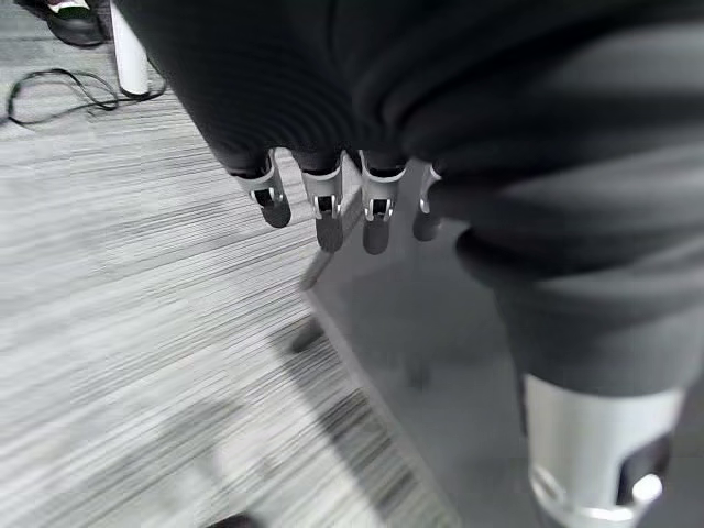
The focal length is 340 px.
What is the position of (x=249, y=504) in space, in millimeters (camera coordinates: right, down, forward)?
(-181, 361, 567)

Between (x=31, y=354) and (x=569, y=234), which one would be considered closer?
(x=569, y=234)

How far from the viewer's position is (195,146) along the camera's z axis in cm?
78.7

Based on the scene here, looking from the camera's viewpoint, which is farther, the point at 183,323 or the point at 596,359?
the point at 183,323

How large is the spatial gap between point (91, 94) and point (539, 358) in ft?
3.310

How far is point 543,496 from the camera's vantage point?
0.085 metres

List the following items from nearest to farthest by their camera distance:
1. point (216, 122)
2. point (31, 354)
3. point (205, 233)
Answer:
point (216, 122), point (31, 354), point (205, 233)

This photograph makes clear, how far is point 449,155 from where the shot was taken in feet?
0.212

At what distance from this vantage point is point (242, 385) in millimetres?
632

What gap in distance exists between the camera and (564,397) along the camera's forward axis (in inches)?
2.61

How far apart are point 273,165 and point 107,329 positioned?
2.033 feet

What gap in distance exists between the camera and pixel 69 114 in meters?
0.709

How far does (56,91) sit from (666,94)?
102.6cm

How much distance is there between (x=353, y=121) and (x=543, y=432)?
0.080m

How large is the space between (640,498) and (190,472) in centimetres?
63.8

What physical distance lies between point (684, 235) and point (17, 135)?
967 millimetres

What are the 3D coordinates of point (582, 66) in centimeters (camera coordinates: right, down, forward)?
(2.9, -2.9, 4.5)

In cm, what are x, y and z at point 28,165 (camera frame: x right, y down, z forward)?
(-62.0, -22.2, 64.0)

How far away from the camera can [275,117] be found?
7.6 centimetres

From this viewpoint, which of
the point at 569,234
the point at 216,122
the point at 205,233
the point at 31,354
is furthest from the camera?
the point at 205,233

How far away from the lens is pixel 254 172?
124mm

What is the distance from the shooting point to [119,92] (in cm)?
76.8
